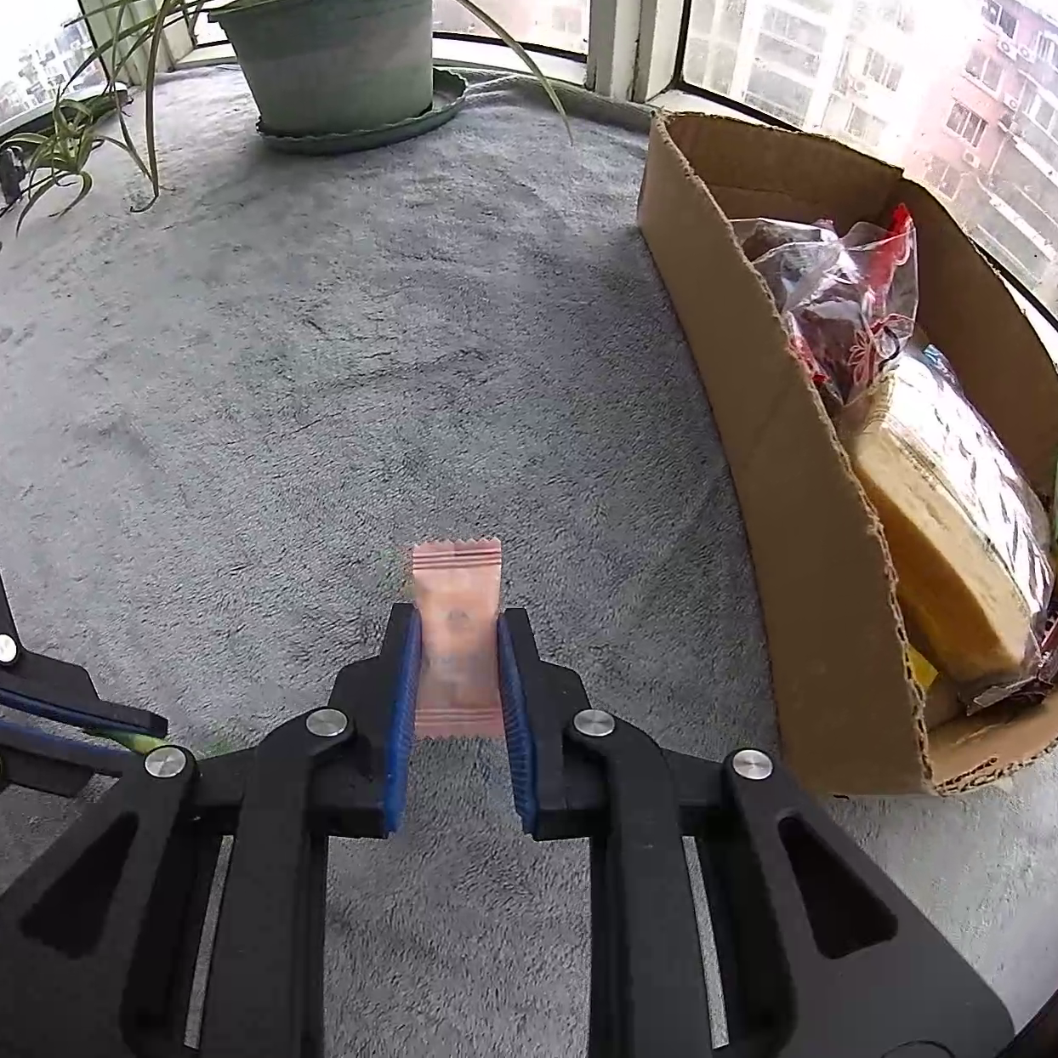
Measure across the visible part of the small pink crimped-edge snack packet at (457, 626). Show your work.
Real size: about 4.8 cm
Edge pixels: (456, 541), (459, 737)
Size in pixels = sqrt((459 - 456)^2 + (737 - 541)^2) = 196 px
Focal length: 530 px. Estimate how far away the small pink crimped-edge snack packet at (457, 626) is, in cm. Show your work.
Distance from the camera = focal length * real size / size in pixels = 530 * 4.8 / 196 = 13.0 cm
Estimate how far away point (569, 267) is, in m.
0.21
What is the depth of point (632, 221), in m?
0.22
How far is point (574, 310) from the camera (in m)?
0.20
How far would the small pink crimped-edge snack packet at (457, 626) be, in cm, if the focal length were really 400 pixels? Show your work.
Distance from the camera = focal length * real size / size in pixels = 400 * 4.8 / 196 = 9.8 cm
